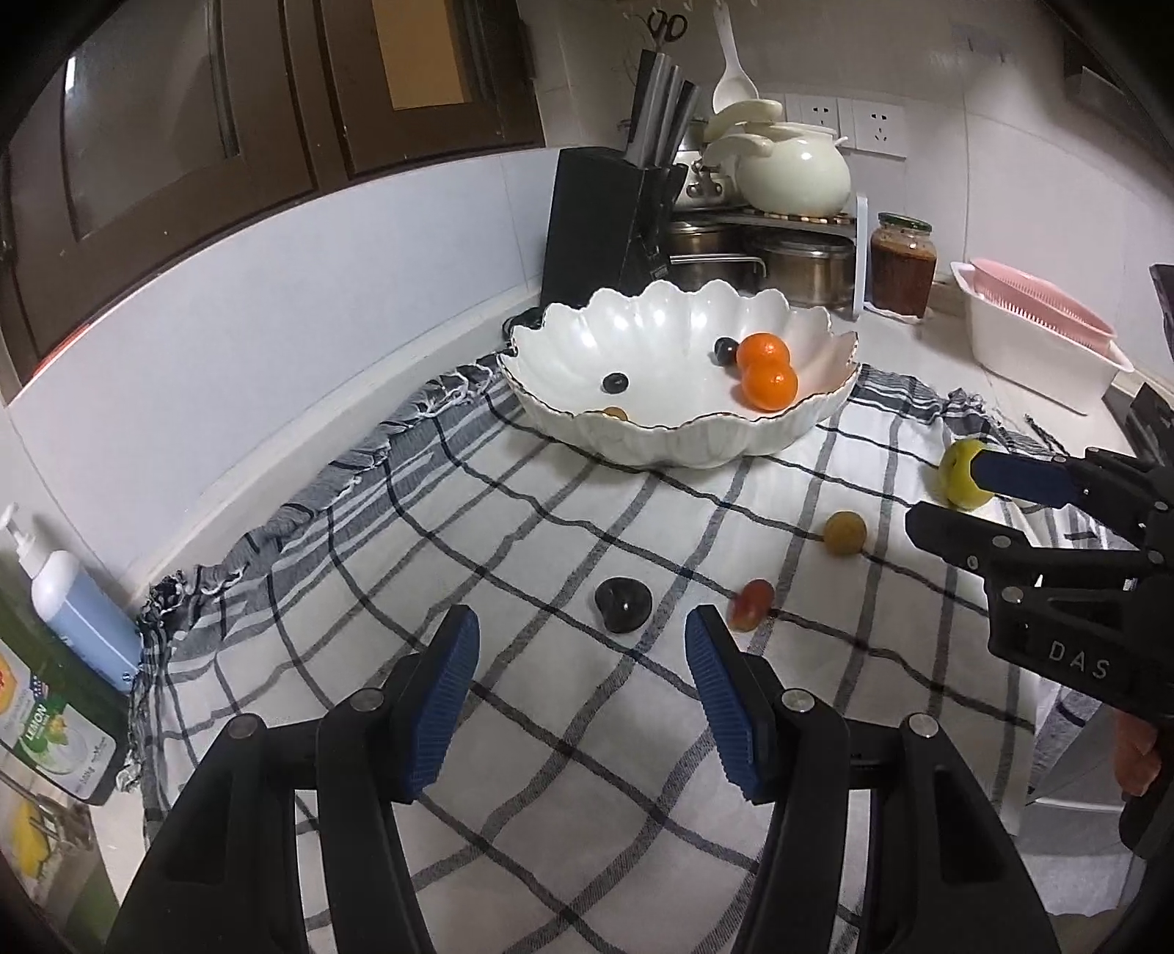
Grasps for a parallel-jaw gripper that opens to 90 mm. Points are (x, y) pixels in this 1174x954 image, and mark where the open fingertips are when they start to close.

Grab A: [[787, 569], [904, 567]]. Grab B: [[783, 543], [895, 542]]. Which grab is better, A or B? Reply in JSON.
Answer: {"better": "B", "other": "misses"}

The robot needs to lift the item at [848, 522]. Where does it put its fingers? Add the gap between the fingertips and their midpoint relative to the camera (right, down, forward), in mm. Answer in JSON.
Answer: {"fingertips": [[825, 511], [864, 574]], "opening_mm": 52, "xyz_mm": [152, 24, 230]}

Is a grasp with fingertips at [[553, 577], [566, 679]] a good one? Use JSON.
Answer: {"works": false, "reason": "misses"}

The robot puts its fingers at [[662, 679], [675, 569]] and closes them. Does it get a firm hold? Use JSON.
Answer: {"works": false, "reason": "misses"}

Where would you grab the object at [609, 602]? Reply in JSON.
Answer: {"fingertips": [[578, 619], [671, 605]]}

